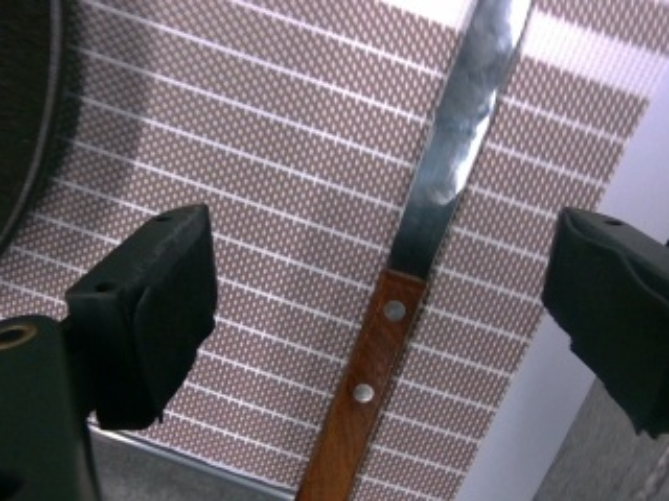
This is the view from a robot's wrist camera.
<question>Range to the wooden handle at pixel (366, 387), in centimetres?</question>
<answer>14.2 centimetres.</answer>
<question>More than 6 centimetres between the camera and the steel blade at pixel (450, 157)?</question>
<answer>Yes.</answer>
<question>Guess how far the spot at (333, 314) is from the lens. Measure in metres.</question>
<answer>0.141 metres.</answer>
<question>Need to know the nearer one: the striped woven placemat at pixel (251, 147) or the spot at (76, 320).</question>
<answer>The spot at (76, 320).</answer>
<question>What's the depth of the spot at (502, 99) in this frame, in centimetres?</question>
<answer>12.3 centimetres.</answer>
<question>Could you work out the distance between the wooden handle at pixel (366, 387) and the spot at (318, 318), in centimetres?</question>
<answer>2.6 centimetres.</answer>
